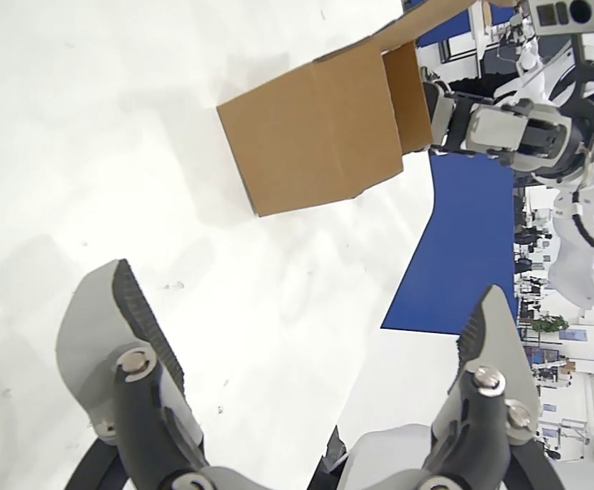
The carton at (x=311, y=143) sits 21.6cm from the camera.
The distance between the lens and the spot at pixel (x=212, y=24) is 24.2cm.
Between the spot at pixel (x=17, y=483) and the spot at pixel (x=295, y=482), the greater distance from the camera belongs to the spot at pixel (x=295, y=482).
Measured point to point, the spot at pixel (x=452, y=54) and the carton at (x=311, y=143) are 462.7cm apart.
